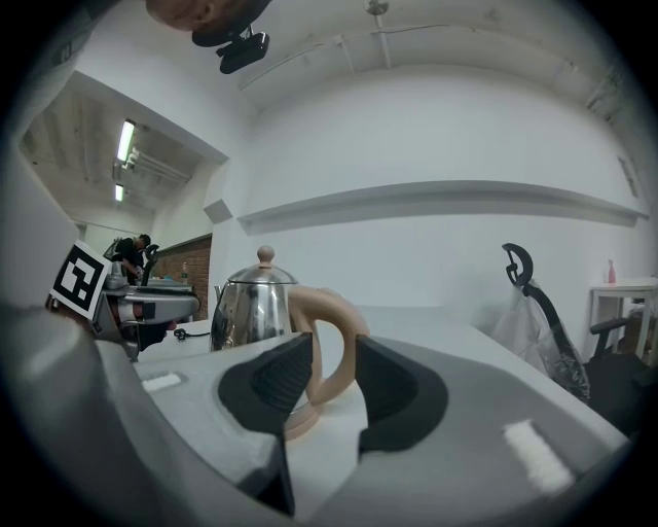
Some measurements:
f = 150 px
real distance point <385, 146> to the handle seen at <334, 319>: 988 mm.
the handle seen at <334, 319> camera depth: 128 mm.
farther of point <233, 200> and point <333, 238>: Point <233, 200>.
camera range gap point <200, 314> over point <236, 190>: 356 mm.
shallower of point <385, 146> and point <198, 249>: Point <385, 146>.
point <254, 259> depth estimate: 1219 mm.
